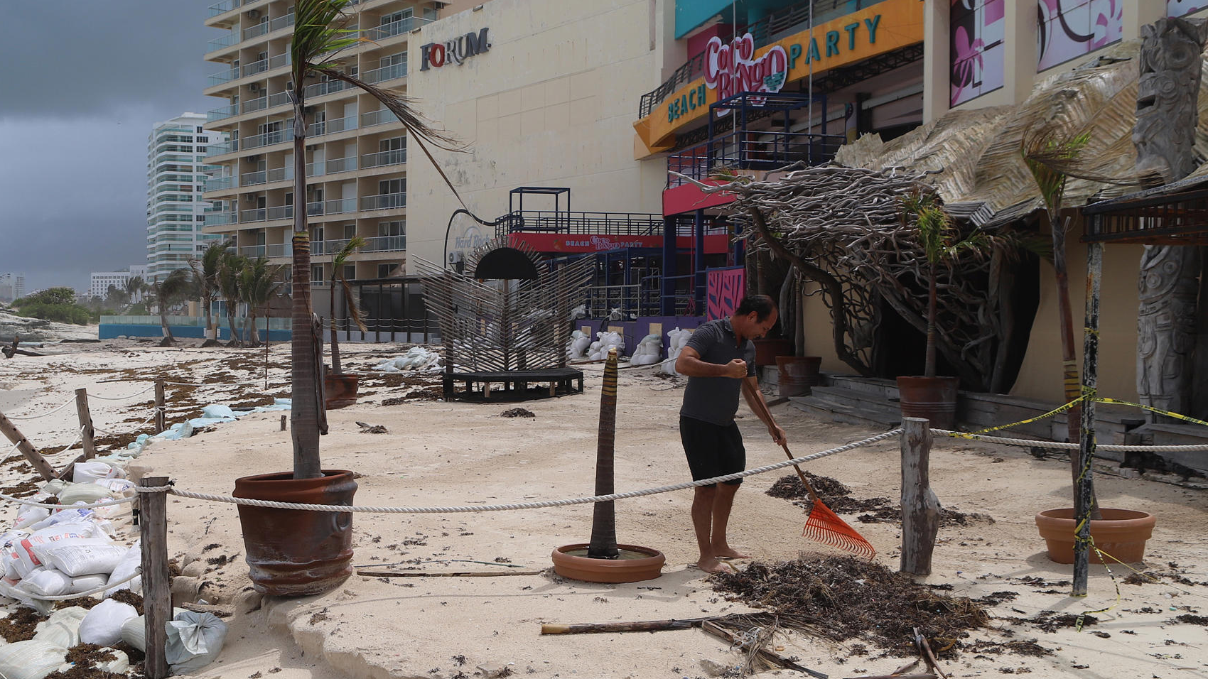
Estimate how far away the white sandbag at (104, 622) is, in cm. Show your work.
Edges: (121, 601), (91, 644)
True size: about 29.5 cm
Size in the image = sqrt((121 - 91)^2 + (644 - 601)^2) = 52 px
Focal length: about 920 px
Distance from the camera = focal length * true size / size in the image = 920 * 29.5 / 52 = 521.9 cm
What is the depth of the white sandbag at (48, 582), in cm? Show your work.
Edges: (23, 578), (70, 587)
True size: about 31.8 cm
Size in the image = sqrt((70 - 23)^2 + (587 - 578)^2) = 48 px
Distance from the camera = focal length * true size / size in the image = 920 * 31.8 / 48 = 609.5 cm
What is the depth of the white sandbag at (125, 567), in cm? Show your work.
Edges: (139, 539), (138, 591)
True size: about 35.6 cm
Size in the image = sqrt((139 - 138)^2 + (591 - 539)^2) = 52 px
Distance from the camera = focal length * true size / size in the image = 920 * 35.6 / 52 = 629.8 cm
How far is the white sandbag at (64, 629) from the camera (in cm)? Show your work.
Edges: (35, 629), (78, 641)
True size: about 26.0 cm
Size in the image = sqrt((78 - 35)^2 + (641 - 629)^2) = 45 px
Distance from the camera = focal length * true size / size in the image = 920 * 26.0 / 45 = 531.6 cm
